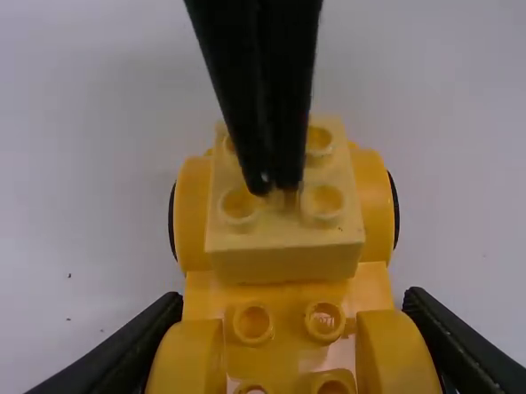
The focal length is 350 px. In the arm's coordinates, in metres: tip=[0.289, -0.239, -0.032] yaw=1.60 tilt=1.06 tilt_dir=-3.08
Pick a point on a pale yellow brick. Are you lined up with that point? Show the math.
Pale yellow brick: at (284, 244)
Going straight down, the gripper lands at: (293, 310)
Gap right in the image ≈ 0.001 m
Gap up in the image ≈ 0.003 m
Image right, in the arm's axes = (cos(yaw), sin(yaw)) = (cos(1.60), sin(1.60)) = (-0.029, 1.000)
Image up, in the arm's axes = (-sin(yaw), cos(yaw)) = (-1.000, -0.029)
Move = gap right × image right + gap up × image up = 0.001 × (-0.029, 1.000) + 0.003 × (-1.000, -0.029) = (-0.003, 0.001) m
Target = tip + move = (0.289, -0.239) + (-0.003, 0.001) = (0.286, -0.238) m
Distance to move = √((-0.003)² + 0.001²) = 0.003 m
Lined up (within 0.02 m)? 0.003 < 0.02, so yes
